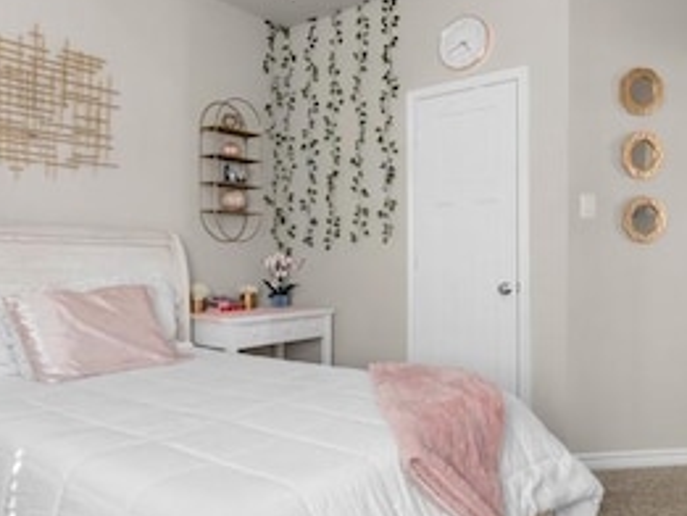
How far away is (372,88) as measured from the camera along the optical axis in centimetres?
424

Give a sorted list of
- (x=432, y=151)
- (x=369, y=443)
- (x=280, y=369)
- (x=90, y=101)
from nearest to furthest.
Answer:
1. (x=369, y=443)
2. (x=280, y=369)
3. (x=90, y=101)
4. (x=432, y=151)

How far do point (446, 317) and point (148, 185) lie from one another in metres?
1.91

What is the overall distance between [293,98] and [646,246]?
2.43 metres

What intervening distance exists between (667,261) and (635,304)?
0.29 m

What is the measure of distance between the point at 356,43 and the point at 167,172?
5.03 feet

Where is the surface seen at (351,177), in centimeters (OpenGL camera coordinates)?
(3, 53, -432)

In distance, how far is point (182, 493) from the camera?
1317mm

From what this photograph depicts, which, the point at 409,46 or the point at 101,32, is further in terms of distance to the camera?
the point at 409,46

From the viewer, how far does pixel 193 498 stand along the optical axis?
129 cm

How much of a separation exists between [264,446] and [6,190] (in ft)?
7.06

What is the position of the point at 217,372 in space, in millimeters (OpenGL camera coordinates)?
(-512, -455, -2546)

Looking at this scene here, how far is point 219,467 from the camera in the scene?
1.47m

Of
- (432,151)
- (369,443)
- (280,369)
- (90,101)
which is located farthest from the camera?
(432,151)

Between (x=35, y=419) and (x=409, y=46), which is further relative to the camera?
(x=409, y=46)

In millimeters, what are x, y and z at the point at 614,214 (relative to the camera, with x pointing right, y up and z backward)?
(1456, 233, -3693)

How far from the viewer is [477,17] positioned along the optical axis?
3834mm

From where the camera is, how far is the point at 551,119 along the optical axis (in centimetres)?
359

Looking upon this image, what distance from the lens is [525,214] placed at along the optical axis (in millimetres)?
3664

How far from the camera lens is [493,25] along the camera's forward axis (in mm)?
3784

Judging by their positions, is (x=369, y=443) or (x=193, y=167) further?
(x=193, y=167)

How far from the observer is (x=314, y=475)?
4.72 feet

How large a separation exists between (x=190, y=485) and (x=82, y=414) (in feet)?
2.27
